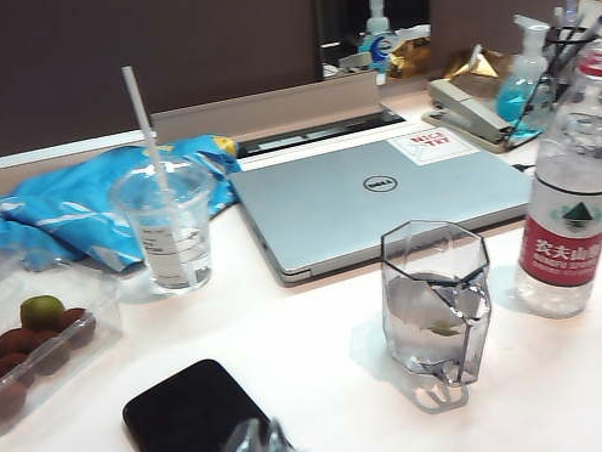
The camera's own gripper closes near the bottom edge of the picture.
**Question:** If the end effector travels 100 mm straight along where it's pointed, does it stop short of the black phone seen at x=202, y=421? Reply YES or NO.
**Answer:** YES

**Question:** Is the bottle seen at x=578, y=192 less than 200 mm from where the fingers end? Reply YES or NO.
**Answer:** NO

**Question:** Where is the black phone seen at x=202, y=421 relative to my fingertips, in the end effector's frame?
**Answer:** left 74 mm, down 240 mm and forward 215 mm

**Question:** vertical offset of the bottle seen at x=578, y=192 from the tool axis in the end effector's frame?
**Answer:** down 104 mm

